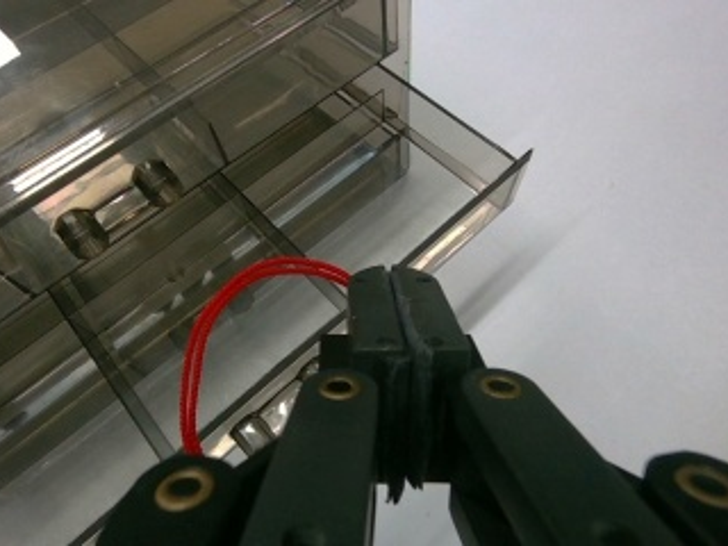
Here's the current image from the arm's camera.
Q: Any idea how far the round knob handle @ <110, 210> is from the spot at pixel <442, 87> (m)? Answer in a sentence.
A: Between the round knob handle @ <110, 210> and the spot at pixel <442, 87>, the distance is 0.204 metres.
Q: Any idea how far the open drawer @ <435, 194> is from the spot at pixel <540, 412> (m)? Answer in a sentence.
A: Between the open drawer @ <435, 194> and the spot at pixel <540, 412>, the distance is 0.186 metres.
Q: Any idea how far the spot at pixel <456, 376> is from the spot at pixel <435, 142> (m)? Answer in a sentence.
A: Between the spot at pixel <456, 376> and the spot at pixel <435, 142>, the distance is 0.135 metres.
Q: Any idea how far the spot at pixel <371, 399> is from the spot at pixel <487, 101> (m)? Answer in a sentence.
A: Between the spot at pixel <371, 399> and the spot at pixel <487, 101>, the distance is 0.241 metres.
